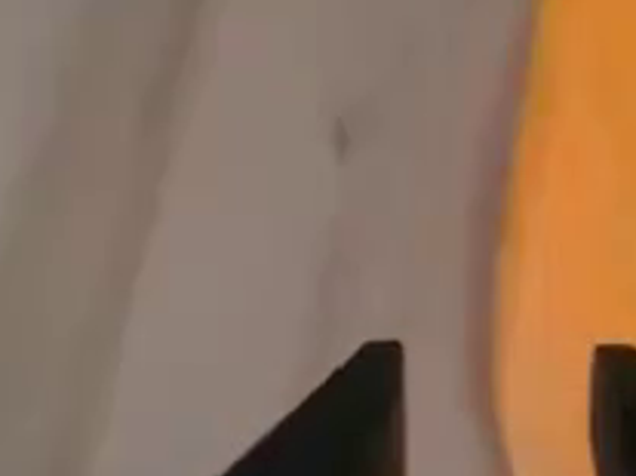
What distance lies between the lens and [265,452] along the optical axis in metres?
0.078

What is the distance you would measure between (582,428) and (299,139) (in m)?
0.073

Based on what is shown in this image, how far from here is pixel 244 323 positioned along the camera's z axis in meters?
0.172

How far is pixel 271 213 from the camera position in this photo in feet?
0.594

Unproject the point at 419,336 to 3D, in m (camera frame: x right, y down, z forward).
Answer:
(0.018, 0.017, 0.174)

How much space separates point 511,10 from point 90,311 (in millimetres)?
105

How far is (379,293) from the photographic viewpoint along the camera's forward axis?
6.95 inches

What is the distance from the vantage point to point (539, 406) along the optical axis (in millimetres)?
170

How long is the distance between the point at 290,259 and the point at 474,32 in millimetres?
64

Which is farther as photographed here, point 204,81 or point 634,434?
point 204,81

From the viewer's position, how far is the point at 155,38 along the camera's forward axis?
0.195 metres

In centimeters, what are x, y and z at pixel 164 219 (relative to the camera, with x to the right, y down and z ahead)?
(-2.6, -0.3, 17.9)

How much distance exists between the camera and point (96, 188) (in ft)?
0.592

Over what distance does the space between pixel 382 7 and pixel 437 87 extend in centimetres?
2.1

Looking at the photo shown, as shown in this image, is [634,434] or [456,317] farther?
[456,317]

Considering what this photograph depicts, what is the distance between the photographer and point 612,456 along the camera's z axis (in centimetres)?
9.2

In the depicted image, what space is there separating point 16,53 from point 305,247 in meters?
0.065

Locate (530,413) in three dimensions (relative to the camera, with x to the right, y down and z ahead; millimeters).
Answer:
(37, 30, 169)

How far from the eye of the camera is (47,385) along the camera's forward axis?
165 millimetres

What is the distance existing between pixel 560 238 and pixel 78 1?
0.103 meters
